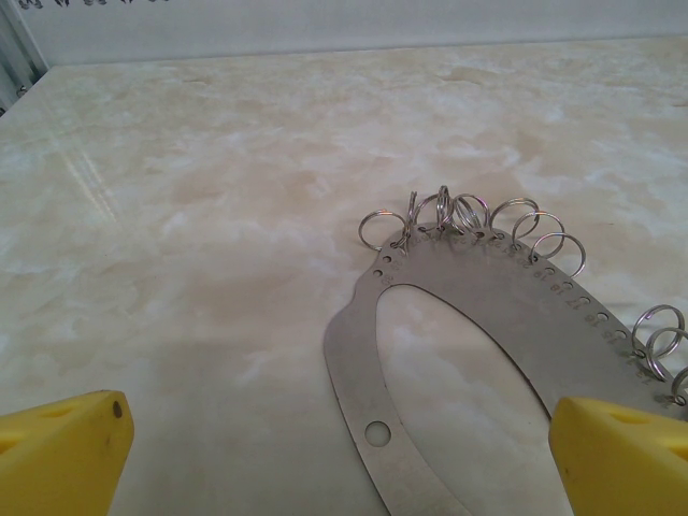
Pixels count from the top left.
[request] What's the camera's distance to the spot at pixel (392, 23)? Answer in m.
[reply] 0.38 m
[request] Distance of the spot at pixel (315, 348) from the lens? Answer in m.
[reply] 0.18 m
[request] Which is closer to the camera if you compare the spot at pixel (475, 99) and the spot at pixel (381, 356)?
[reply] the spot at pixel (381, 356)
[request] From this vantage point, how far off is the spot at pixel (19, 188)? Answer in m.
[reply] 0.26 m
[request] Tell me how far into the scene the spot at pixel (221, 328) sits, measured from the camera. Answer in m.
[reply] 0.19 m
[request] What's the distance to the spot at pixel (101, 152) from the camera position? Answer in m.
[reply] 0.29 m
